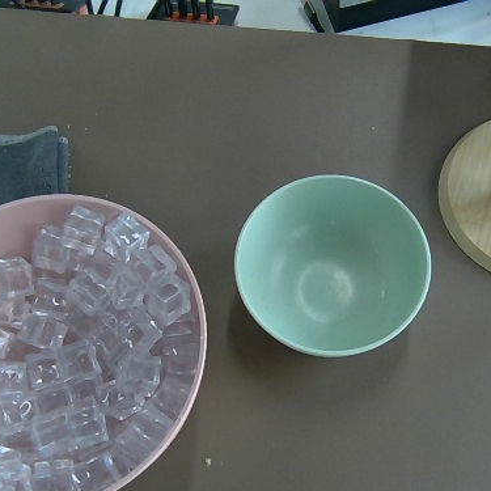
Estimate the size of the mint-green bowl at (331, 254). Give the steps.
Real size ~ 13.3 cm
Opposite edges: (236, 266), (430, 266)
Size in pixels = 430 - 236 = 194 px
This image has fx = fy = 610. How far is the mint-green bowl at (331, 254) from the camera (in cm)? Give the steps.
Distance from the camera = focal length * real size / size in pixels = 610 * 13.3 / 194 = 41.8 cm
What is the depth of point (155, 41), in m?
0.549
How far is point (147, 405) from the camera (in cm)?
37.1
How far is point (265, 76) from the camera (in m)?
0.534
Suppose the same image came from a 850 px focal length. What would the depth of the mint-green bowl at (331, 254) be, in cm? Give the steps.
Distance from the camera = focal length * real size / size in pixels = 850 * 13.3 / 194 = 58.3 cm
